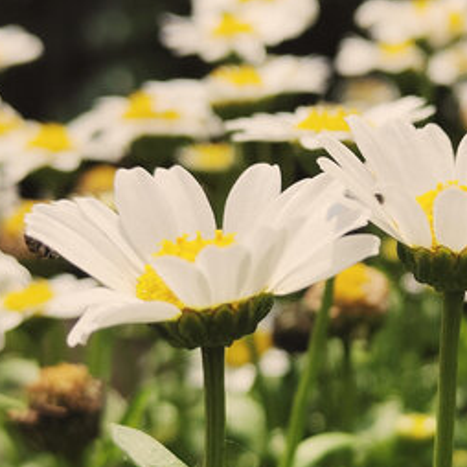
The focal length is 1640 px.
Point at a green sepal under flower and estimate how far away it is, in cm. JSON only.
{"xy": [216, 324], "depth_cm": 15.5}
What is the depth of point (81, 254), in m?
0.164
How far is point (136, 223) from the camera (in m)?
0.168
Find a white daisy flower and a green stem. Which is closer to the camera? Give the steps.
White daisy flower: at (199, 245), depth: about 16.6 cm
Green stem: at (298, 425), depth: about 20.7 cm
Depths: 16.6 < 20.7
Closer: white daisy flower
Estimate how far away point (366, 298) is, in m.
0.256
